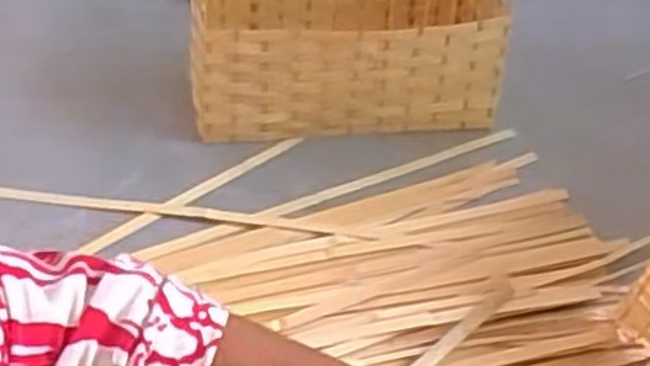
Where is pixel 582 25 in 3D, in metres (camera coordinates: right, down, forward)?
(0.493, -0.300, 1.690)

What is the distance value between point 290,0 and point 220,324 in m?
1.056

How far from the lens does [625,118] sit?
136.9 cm

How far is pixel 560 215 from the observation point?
1.169 m

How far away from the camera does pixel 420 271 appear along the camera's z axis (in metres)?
1.072

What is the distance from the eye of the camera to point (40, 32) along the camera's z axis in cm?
142.2

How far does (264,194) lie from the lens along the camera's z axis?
1173 millimetres

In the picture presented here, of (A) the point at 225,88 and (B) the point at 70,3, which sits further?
(B) the point at 70,3

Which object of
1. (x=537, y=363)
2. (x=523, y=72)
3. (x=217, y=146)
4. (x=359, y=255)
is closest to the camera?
(x=537, y=363)

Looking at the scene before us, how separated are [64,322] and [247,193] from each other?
0.903 metres

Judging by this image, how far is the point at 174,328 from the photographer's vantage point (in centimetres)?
28.4

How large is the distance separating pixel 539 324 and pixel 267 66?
1.554 ft

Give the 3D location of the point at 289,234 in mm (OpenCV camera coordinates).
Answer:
(-46, 66, 1108)

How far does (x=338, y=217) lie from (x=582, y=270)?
0.313 m

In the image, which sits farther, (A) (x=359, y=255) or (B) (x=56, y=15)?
(B) (x=56, y=15)

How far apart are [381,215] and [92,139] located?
0.464 m

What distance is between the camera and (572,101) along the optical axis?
4.539 feet

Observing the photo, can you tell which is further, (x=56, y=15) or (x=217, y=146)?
(x=56, y=15)

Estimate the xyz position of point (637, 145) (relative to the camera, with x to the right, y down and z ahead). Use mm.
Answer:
(479, -57, 1342)

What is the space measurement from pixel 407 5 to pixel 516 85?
0.213 meters

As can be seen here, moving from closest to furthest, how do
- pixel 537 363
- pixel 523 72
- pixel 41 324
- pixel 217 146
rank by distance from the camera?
pixel 41 324 → pixel 537 363 → pixel 217 146 → pixel 523 72

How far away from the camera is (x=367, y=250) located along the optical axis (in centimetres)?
109.5

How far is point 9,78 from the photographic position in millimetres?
1373
